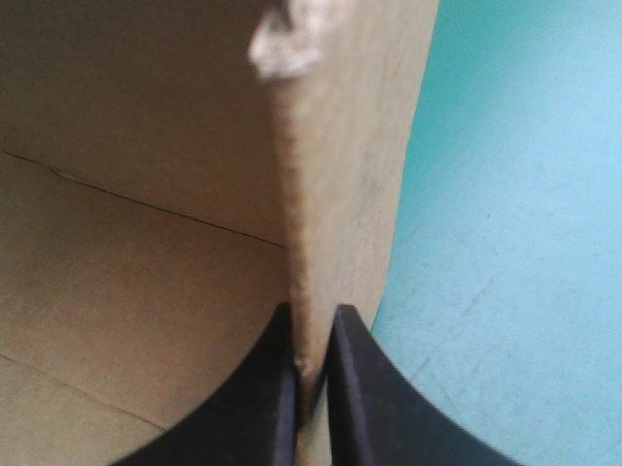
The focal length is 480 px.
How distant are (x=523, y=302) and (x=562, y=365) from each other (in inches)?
1.33

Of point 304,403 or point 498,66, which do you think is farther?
point 498,66

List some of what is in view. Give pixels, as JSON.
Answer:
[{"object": "upright board", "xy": [331, 176]}, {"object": "cover", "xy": [355, 175]}]

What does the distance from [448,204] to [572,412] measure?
11.9 cm

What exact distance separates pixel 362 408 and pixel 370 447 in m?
0.011

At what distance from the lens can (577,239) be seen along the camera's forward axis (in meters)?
0.265

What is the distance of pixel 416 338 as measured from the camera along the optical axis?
0.242 m

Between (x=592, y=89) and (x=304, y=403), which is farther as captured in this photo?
(x=592, y=89)

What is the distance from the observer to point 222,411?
7.3 cm

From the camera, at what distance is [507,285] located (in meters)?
0.255

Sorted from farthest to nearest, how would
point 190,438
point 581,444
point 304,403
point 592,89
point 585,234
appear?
point 592,89, point 585,234, point 581,444, point 304,403, point 190,438

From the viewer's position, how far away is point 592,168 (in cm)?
28.8

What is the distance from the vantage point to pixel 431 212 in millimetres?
279

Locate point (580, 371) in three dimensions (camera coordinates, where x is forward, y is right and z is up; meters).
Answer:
(0.231, 0.129, -0.077)

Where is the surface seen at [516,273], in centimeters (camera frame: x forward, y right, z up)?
(25.8, 11.0, -3.4)

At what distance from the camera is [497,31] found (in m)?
0.351

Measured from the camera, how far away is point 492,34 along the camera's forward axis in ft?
1.146

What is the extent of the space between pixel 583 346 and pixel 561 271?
0.040 m
